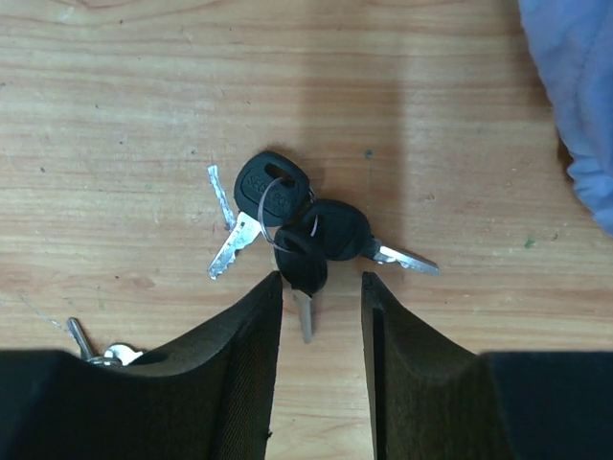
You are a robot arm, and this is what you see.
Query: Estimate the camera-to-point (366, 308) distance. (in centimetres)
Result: 11.9 centimetres
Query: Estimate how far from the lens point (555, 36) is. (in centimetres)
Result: 8.7 centimetres
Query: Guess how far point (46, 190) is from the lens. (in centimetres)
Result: 14.4 centimetres
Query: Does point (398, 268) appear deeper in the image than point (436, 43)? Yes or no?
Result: yes
